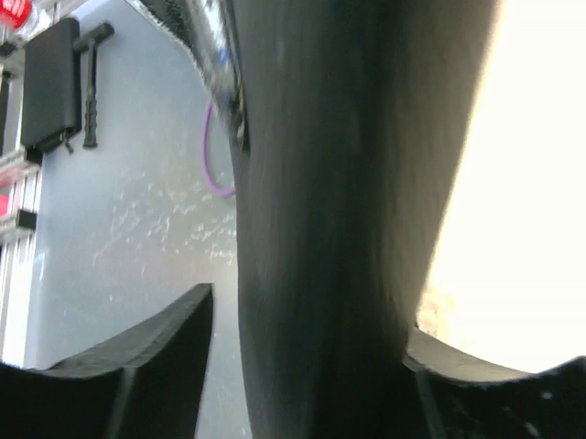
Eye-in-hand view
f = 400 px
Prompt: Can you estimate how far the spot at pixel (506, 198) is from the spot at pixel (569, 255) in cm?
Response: Roughly 5.8 cm

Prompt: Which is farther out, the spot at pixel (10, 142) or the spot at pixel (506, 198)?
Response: The spot at pixel (10, 142)

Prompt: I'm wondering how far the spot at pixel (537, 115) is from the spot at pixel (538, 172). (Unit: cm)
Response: Roughly 4.6 cm

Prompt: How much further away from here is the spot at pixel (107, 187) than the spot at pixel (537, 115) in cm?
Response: Roughly 20.9 cm

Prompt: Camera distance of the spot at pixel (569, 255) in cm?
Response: Roughly 27.8 cm

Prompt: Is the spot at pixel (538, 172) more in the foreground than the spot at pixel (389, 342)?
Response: No

